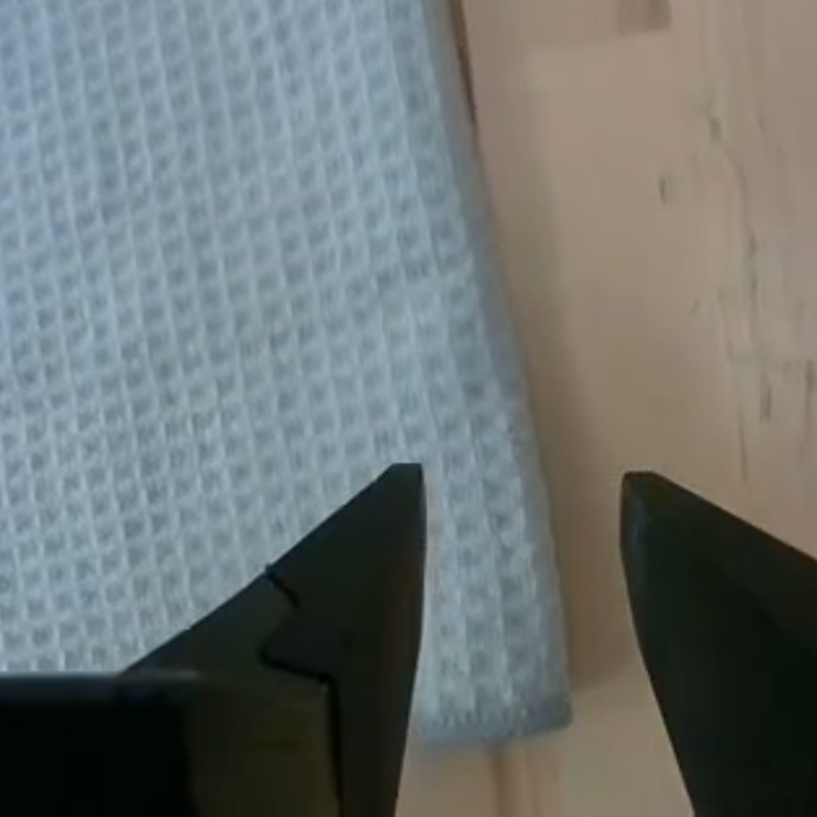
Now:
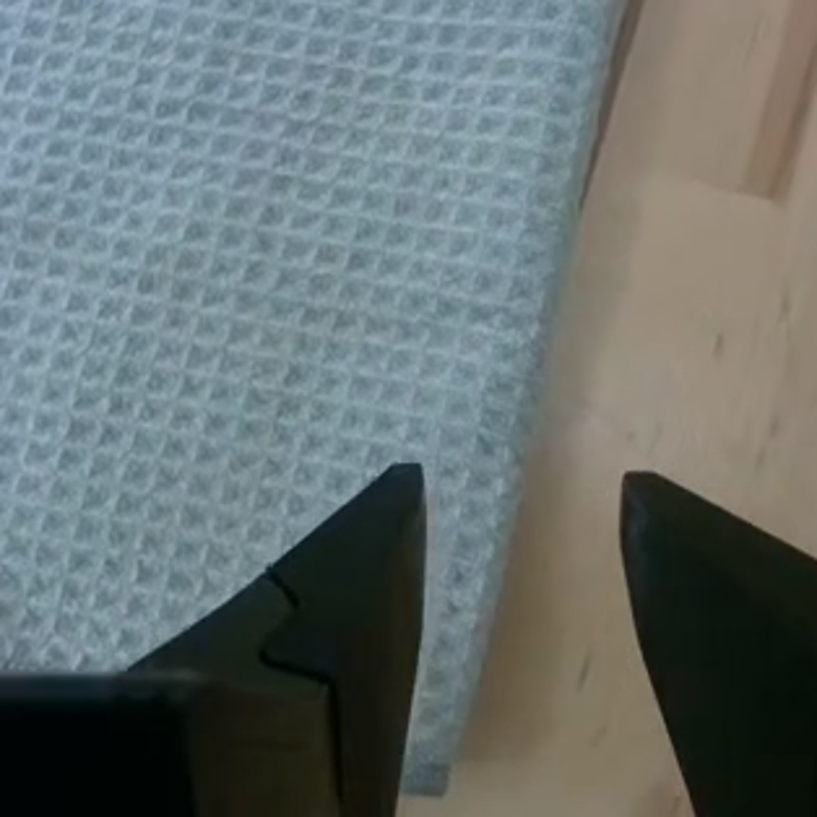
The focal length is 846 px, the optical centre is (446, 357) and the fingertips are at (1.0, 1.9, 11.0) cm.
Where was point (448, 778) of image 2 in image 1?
[570, 706]
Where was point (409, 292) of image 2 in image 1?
[349, 282]
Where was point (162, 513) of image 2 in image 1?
[229, 571]
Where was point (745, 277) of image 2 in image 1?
[660, 113]
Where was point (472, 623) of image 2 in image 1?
[529, 555]
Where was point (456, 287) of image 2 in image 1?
[385, 257]
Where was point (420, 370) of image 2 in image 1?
[387, 347]
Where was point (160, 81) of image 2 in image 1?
[68, 200]
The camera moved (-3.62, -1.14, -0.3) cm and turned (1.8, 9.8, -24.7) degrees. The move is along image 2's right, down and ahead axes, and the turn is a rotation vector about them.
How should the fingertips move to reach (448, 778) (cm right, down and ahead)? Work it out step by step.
Same point in image 1: (570, 706)
Lens distortion: small
With the camera's turn undone = (570, 706) rotated by (-1.8, -9.8, 24.7) degrees = (264, 728)
Disparity in x = 264 - 448 = -184 px
Pixels from centre = 264 - 446 = -182 px
Depth = (focal length * move right - pixels from centre * move ahead) / disparity = (846 * (-3.62) - (-182) * (-0.3)) / (-184) = (-3062.52 - 54.6) / (-184) = -3117.12 / (-184) = 16.9 cm
Right of the camera = (x - centre x) * depth / focal length = (448 - 446) * 16.9 / 846 = 0.0 cm
Down from the camera = (y - centre y) * depth / focal length = (778 - 357) * 16.9 / 846 = 8.4 cm
From the fingertips = (right, down, depth) - fingertips = (0.0, 8.4, 16.9) - (1.0, 1.9, 11.0) = (-1.0, 6.5, 5.9) cm
Between the fingers? no
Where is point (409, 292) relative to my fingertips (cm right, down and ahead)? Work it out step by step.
Same point in image 1: (349, 282)
Lens distortion: small
With the camera's turn undone = (349, 282) rotated by (-1.8, -9.8, 24.7) degrees = (239, 240)
Disparity in x = 239 - 409 = -170 px
Pixels from centre = 239 - 446 = -207 px
Depth = (focal length * move right - pixels from centre * move ahead) / disparity = (846 * (-3.62) - (-207) * (-0.3)) / (-170) = (-3062.52 - 62.1) / (-170) = -3124.62 / (-170) = 18.4 cm
Right of the camera = (x - centre x) * depth / focal length = (409 - 446) * 18.4 / 846 = -0.8 cm
Down from the camera = (y - centre y) * depth / focal length = (292 - 357) * 18.4 / 846 = -1.4 cm
From the fingertips = (right, down, depth) - fingertips = (-0.8, -1.4, 18.4) - (1.0, 1.9, 11.0) = (-1.8, -3.3, 7.4) cm
Between the fingers? no
